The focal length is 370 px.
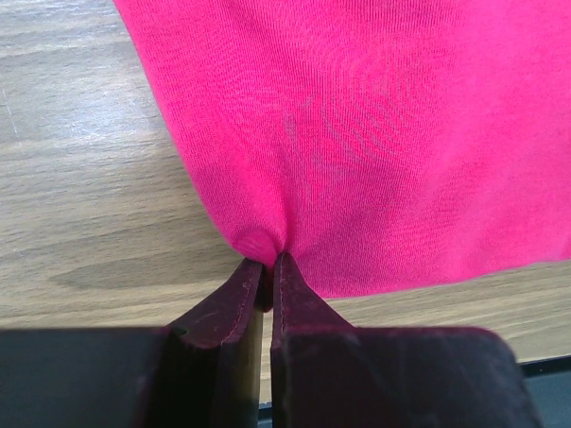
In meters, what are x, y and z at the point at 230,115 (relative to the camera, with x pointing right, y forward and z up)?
(-0.017, 0.115, 0.030)

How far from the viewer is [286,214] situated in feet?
0.44

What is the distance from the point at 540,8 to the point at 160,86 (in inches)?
4.49

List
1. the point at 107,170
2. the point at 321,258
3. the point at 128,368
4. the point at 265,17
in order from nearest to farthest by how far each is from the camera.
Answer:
the point at 128,368, the point at 265,17, the point at 107,170, the point at 321,258

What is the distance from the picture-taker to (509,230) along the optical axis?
15.2 centimetres

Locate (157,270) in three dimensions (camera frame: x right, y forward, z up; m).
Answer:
(-0.051, 0.147, -0.023)

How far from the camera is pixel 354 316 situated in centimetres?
17.7

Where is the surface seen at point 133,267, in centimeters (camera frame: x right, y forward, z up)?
(-5.9, 14.4, -2.1)

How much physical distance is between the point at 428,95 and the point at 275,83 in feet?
0.16

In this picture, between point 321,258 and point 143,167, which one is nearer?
point 143,167

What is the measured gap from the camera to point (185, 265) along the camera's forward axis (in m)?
0.15

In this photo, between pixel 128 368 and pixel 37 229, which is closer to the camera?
pixel 128 368

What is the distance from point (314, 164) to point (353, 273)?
5.0 cm

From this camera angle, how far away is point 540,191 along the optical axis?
0.14 meters

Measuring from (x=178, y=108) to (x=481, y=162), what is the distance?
0.348 feet

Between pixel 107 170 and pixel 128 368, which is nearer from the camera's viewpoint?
pixel 128 368

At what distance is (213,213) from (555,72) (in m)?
0.12

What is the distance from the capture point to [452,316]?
0.19 metres

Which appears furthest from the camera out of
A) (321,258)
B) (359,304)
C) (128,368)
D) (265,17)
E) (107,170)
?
(359,304)

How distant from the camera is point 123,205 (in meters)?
0.13

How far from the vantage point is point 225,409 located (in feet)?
0.21

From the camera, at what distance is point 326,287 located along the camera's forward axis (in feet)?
0.49
